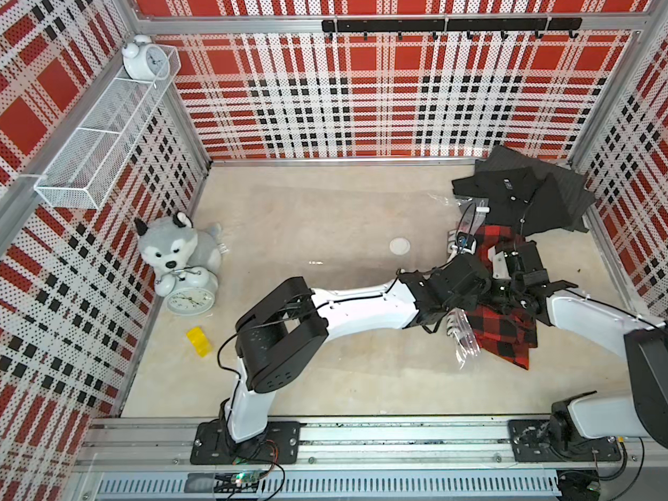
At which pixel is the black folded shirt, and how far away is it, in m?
(526, 194), 1.112 m
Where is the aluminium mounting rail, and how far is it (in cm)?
(109, 443), 78.8 cm
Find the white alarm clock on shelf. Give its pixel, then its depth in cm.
(145, 60), 81.0 cm
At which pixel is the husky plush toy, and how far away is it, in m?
(172, 243), 0.824 m
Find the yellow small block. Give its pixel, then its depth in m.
(201, 344), 0.840 m
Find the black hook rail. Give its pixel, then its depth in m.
(537, 25), 0.899 m
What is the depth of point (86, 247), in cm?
77.2
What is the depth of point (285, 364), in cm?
46.9
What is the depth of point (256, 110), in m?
1.140
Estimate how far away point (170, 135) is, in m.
1.103
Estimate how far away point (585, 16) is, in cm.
91.4
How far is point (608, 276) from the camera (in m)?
0.994
